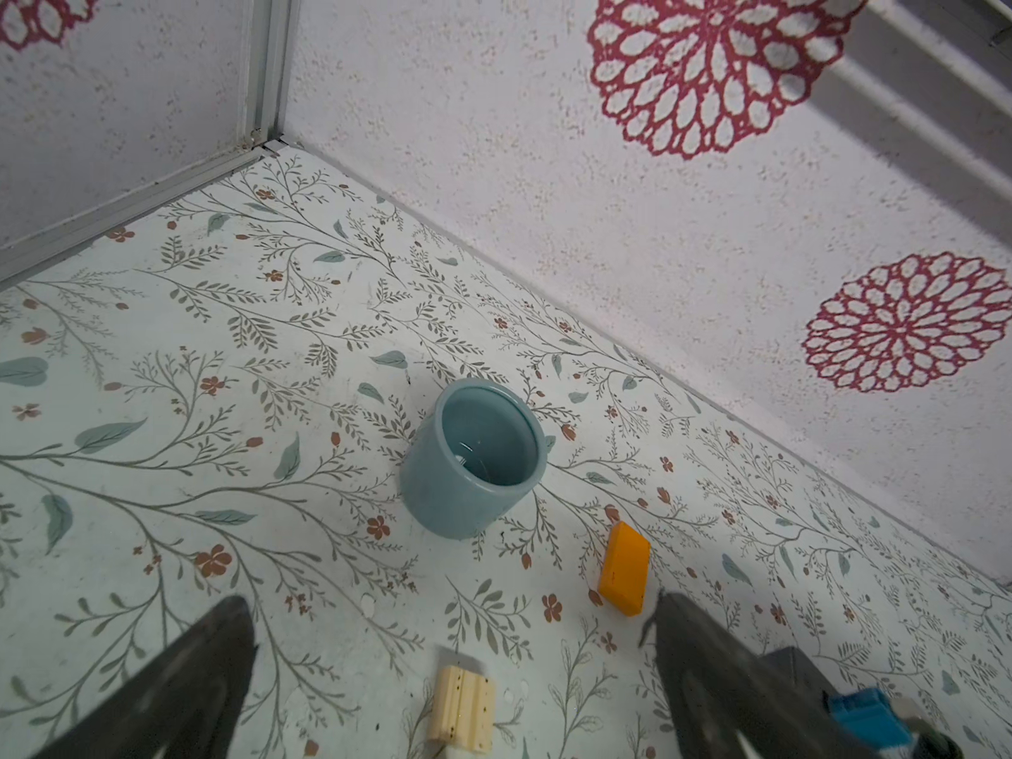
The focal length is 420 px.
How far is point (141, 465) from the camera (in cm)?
23.5
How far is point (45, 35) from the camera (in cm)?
28.4
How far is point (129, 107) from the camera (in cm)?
36.5
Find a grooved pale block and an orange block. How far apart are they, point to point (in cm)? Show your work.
Grooved pale block: at (463, 707), depth ~ 21.7 cm
Orange block: at (623, 570), depth ~ 31.2 cm
Offset across the image ~ 12.1 cm
Depth offset = 31.2 - 21.7 = 9.5 cm
Straight-line distance = sqrt(offset across the image**2 + depth offset**2) = sqrt(12.1**2 + 9.5**2) = 15.4 cm
